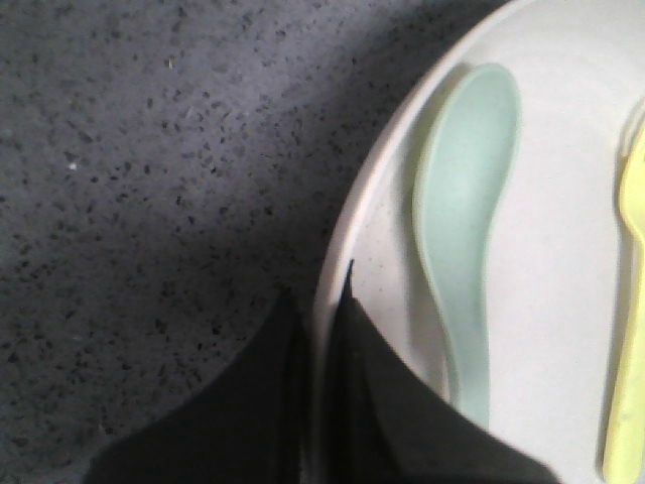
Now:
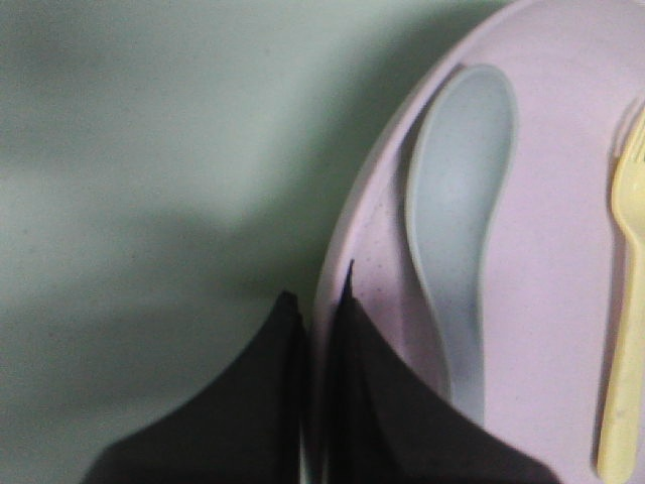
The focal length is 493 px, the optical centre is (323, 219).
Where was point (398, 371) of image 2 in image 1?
on the gripper
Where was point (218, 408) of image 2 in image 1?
on the gripper
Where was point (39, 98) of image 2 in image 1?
out of view
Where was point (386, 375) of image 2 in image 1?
on the gripper
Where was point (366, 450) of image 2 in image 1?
on the gripper
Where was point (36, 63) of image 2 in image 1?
out of view
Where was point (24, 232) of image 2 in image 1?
out of view
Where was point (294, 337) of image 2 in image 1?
on the gripper
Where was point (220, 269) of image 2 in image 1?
out of view
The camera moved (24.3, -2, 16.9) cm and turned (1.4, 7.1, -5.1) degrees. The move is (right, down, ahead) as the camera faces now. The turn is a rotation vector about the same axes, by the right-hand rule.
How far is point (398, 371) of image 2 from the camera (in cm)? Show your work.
Same point in image 1: it moves with the camera, so can't triangulate
Depth by eye ≈ 8.7 cm
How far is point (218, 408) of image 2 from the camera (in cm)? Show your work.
Same point in image 1: it moves with the camera, so can't triangulate
Depth by eye ≈ 7.1 cm
